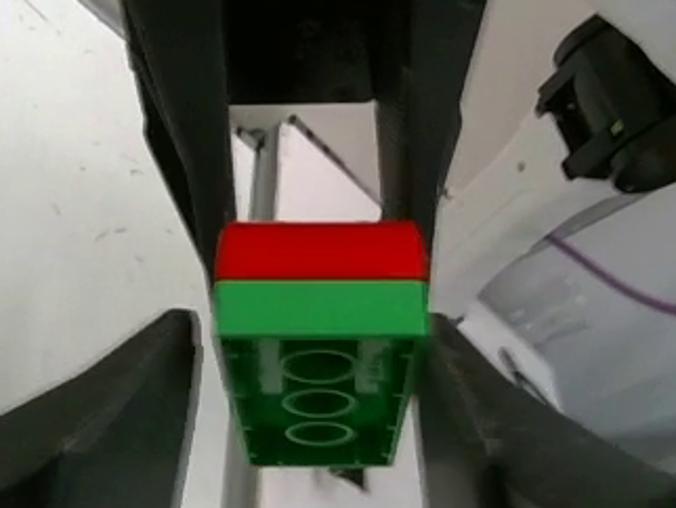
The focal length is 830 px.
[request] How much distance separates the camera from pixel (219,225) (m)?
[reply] 0.160 metres
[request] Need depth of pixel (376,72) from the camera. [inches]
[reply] 7.7 inches
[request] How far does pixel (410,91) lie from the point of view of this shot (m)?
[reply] 0.156 metres
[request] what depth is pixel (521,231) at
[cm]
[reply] 53.9 centimetres
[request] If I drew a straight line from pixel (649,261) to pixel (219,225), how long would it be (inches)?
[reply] 44.3 inches
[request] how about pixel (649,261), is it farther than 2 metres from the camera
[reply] No
